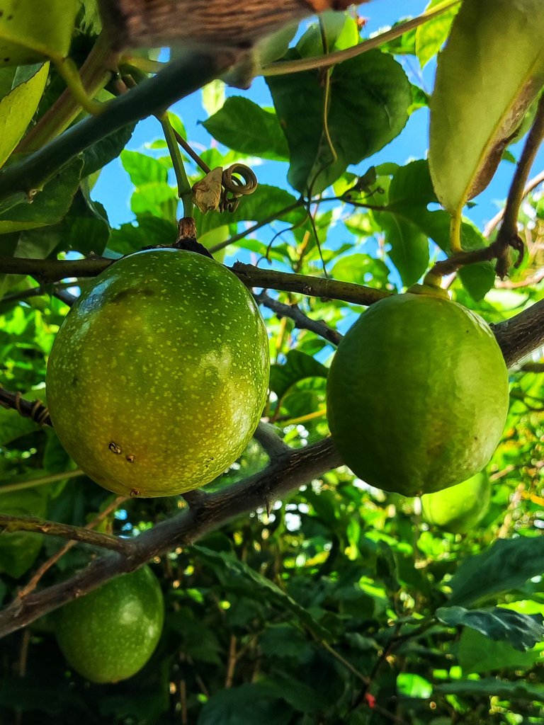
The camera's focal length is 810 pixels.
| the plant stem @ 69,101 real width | 0.006 m. |
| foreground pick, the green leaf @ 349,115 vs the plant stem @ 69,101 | The plant stem. |
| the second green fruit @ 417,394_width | 0.058 m. |
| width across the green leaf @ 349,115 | 0.051 m. |
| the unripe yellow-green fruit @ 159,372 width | 0.059 m. |
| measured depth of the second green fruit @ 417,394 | 0.220 m. |
